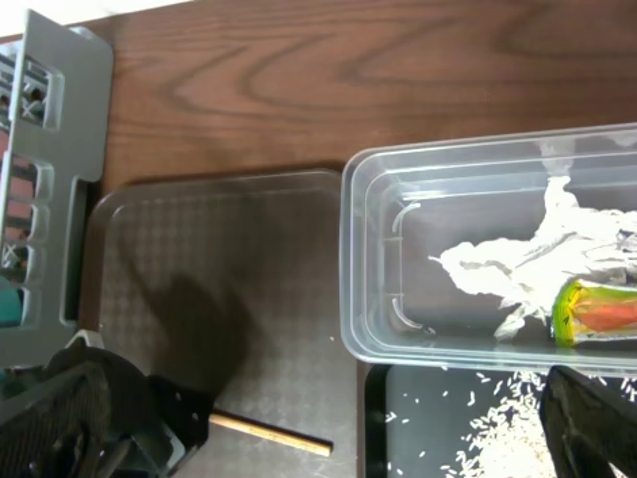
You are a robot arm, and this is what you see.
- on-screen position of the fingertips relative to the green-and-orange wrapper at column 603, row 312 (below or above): below
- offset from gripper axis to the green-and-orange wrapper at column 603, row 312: right by 186 mm; down by 90 mm
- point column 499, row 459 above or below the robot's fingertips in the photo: below
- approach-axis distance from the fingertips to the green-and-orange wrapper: 171 mm
